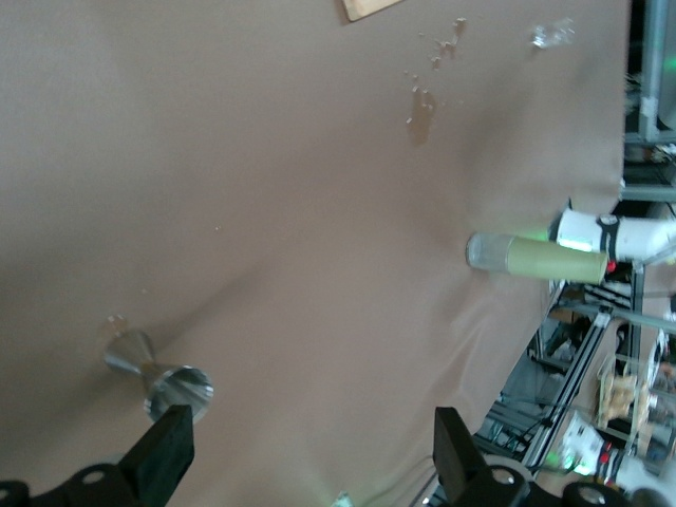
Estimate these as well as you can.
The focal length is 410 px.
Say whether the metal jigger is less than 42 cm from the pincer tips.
Yes

